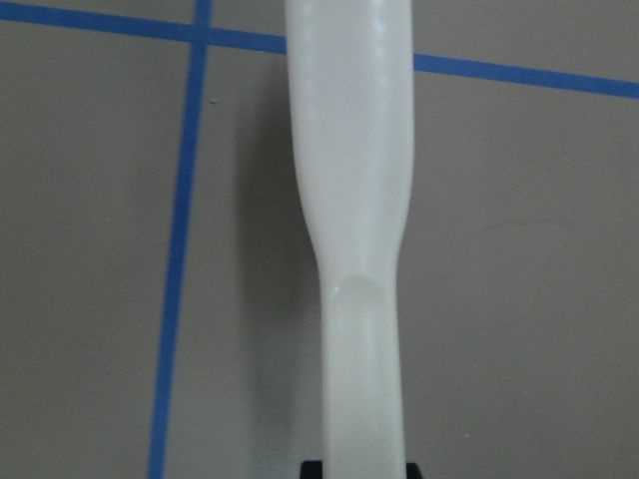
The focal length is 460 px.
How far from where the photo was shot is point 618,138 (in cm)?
29.8

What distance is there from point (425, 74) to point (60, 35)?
215 mm

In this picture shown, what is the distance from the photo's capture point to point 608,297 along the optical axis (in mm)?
307

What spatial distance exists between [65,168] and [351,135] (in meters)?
0.214

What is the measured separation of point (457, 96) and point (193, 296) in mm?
205

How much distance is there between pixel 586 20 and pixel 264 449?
1.118ft

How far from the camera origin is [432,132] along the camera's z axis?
0.943 feet

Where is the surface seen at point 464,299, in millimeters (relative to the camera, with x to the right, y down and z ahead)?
(93, 40, 299)

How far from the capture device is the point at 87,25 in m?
0.264

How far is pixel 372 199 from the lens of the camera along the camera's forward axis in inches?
5.01

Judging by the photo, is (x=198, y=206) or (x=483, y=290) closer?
(x=198, y=206)

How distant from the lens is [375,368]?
127 mm

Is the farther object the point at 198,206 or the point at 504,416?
the point at 504,416

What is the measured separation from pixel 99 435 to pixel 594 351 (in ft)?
1.068

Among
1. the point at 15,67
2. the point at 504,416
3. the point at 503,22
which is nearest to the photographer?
the point at 15,67

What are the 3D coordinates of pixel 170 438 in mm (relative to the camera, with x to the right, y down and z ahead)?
(-95, 126, 290)

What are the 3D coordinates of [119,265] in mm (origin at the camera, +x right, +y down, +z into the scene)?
(-121, 17, 278)

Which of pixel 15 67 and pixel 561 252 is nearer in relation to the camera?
pixel 15 67

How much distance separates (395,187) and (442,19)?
0.659 ft

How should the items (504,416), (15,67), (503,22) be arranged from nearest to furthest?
(15,67)
(503,22)
(504,416)

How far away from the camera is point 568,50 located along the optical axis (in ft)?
0.953

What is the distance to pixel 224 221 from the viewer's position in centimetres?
28.0

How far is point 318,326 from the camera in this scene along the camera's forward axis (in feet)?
0.959
